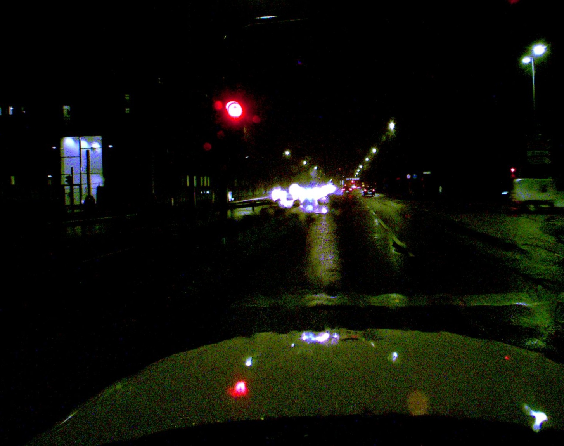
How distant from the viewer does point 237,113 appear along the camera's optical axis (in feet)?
29.2

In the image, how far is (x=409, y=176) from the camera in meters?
50.2

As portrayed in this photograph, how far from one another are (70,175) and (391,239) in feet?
87.3

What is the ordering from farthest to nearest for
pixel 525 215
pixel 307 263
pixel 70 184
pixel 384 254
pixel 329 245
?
pixel 70 184 → pixel 525 215 → pixel 329 245 → pixel 384 254 → pixel 307 263

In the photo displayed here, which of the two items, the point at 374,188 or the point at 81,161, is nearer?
the point at 81,161

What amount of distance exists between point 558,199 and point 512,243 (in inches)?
459

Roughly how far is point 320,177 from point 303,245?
107 feet

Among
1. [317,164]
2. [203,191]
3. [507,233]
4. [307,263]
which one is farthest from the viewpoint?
[203,191]

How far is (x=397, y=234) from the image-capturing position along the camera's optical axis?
457 inches

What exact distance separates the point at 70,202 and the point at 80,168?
8.70 ft

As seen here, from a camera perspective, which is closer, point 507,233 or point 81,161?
point 507,233

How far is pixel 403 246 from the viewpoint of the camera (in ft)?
30.9

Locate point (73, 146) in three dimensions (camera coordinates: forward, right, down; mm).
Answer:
(30585, -15115, -5698)

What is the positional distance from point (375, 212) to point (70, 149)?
2344 centimetres

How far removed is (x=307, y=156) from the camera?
45337 mm

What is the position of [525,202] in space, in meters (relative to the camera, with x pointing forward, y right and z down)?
(17.60, 12.55, -0.95)

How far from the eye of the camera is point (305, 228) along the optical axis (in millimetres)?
14334

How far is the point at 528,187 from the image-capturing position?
1736 centimetres

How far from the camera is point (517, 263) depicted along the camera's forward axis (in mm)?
6807

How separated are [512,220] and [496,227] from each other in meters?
2.70

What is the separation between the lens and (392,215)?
18391mm

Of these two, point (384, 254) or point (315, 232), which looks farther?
point (315, 232)

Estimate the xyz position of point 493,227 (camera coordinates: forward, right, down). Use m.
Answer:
(12.41, 7.53, 0.21)
